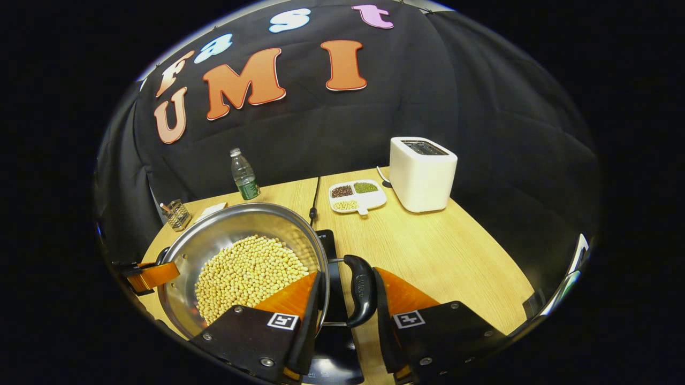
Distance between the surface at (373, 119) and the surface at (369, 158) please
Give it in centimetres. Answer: 19.6 centimetres.
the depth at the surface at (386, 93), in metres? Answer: 0.577 metres.
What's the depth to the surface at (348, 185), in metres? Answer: 0.568 metres.
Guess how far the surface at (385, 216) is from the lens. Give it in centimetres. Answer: 41.6 centimetres.
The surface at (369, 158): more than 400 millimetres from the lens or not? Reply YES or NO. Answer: YES.
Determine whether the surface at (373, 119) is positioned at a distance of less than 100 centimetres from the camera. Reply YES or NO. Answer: YES.
